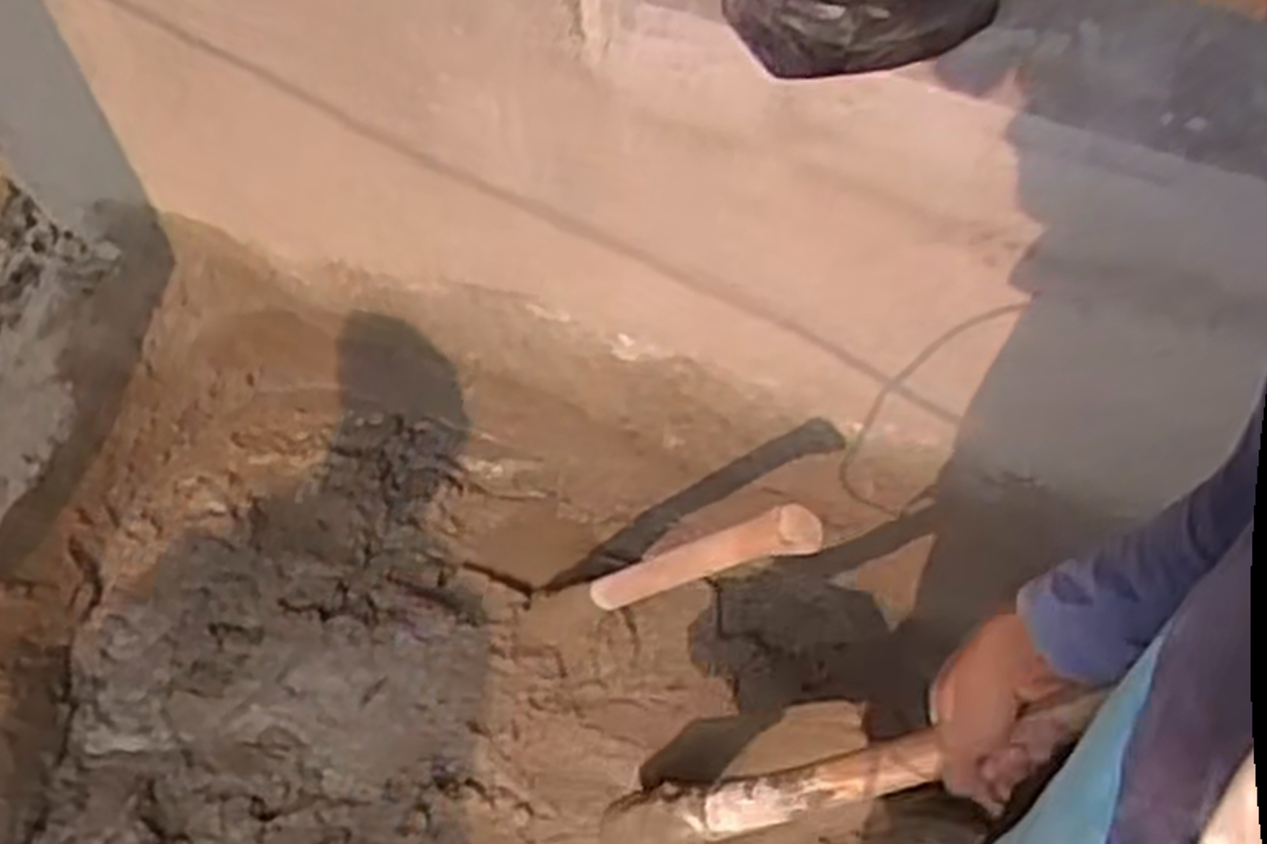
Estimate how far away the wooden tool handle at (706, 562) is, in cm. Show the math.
Endpoints: (588, 588), (821, 521)
Physical size ≈ 21.5 cm
Apparent size = √((821 - 588)² + (588 - 521)²) = 242 px
Focal length ≈ 1300 px
Distance from the camera = focal length · physical size / apparent size = 1300 · 21.5 / 242 = 115.5 cm
